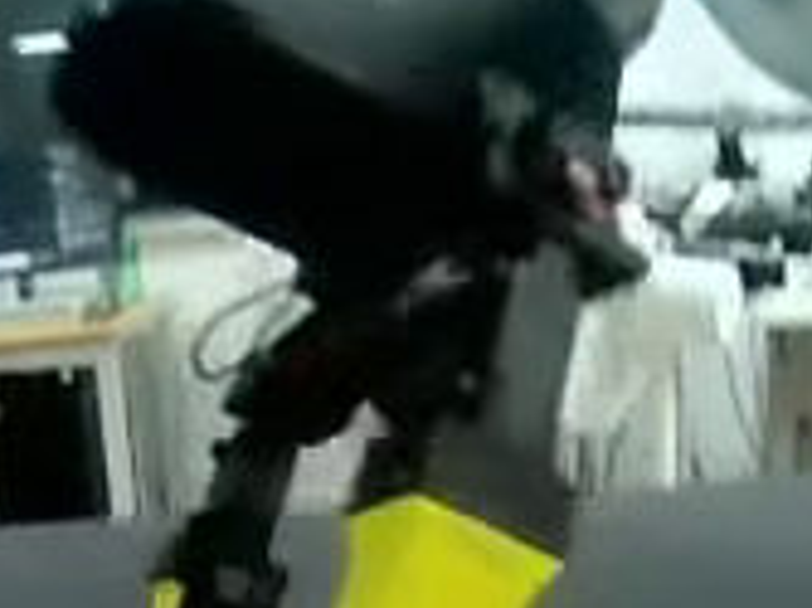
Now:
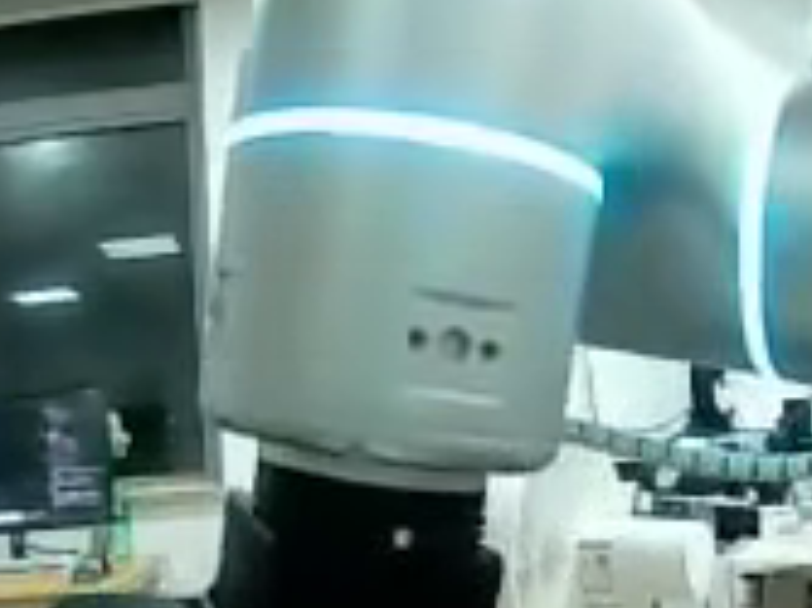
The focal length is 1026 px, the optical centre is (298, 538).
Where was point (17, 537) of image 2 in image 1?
[23, 281]
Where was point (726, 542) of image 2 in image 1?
[751, 290]
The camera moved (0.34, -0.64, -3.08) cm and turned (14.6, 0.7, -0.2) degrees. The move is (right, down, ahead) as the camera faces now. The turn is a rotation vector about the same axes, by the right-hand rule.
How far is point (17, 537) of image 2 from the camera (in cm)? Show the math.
Same point in image 1: (23, 281)
Lens distortion: too large to triangulate
Estimated depth ~ 251.2 cm
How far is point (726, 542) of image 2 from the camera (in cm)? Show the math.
Same point in image 1: (751, 290)
Lens distortion: too large to triangulate
Estimated depth ~ 176.5 cm
